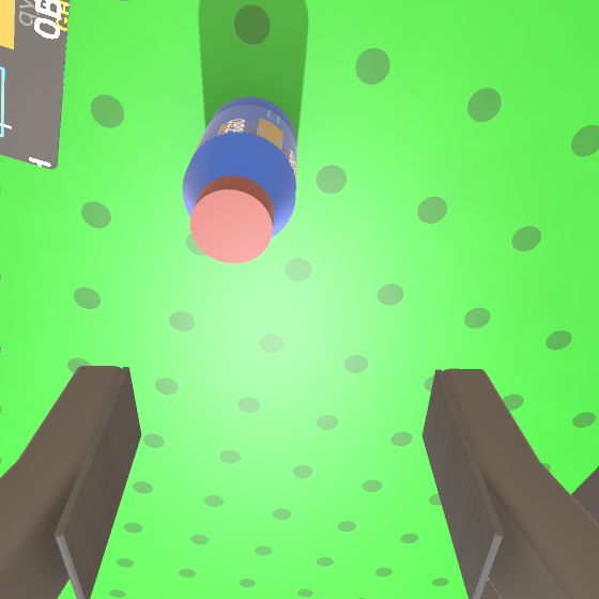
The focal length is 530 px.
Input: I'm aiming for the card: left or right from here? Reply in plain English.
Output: The answer is left.
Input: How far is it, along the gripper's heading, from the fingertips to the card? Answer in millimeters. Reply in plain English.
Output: I'd say 190 mm.
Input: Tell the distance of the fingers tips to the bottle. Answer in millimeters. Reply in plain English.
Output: About 106 mm.
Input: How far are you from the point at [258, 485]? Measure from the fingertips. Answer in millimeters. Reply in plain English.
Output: The gap is 343 mm.
